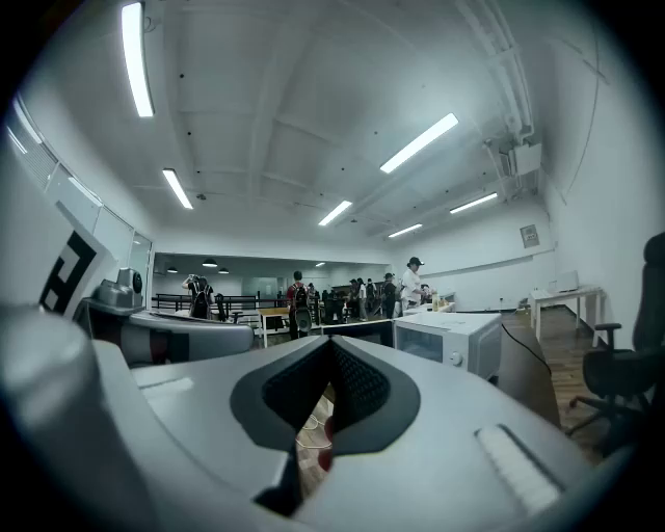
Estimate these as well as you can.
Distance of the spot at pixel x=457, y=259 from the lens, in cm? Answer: About 429.9 cm.
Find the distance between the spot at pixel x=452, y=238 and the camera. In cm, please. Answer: 446.6 cm.
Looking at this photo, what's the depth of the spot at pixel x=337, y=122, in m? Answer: 2.149 m from the camera.
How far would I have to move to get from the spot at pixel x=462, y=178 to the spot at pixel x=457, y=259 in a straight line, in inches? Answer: Around 100.1 in, point to point.
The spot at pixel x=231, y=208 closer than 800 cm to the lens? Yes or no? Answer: Yes.
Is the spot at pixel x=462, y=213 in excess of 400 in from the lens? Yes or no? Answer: No.
